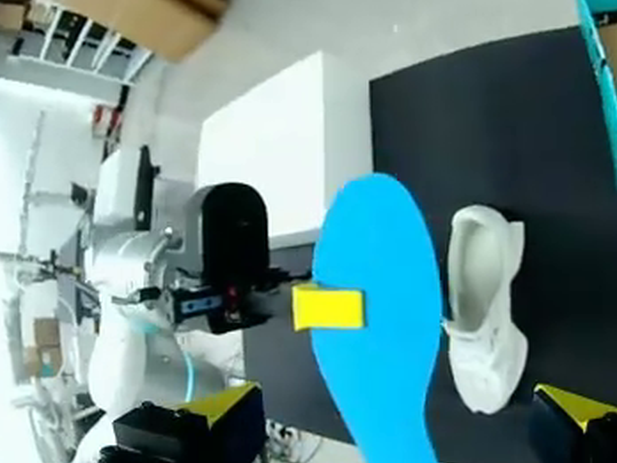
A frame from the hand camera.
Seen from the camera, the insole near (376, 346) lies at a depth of 0.21 m.
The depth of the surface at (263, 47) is 2.40 m.
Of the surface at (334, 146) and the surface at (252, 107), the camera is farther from the surface at (252, 107).
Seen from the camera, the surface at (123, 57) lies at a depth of 4.48 m.
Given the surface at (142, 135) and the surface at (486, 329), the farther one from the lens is the surface at (142, 135).
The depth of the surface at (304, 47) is 2.10 m.
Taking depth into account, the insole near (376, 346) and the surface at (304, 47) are 2.23 m apart.
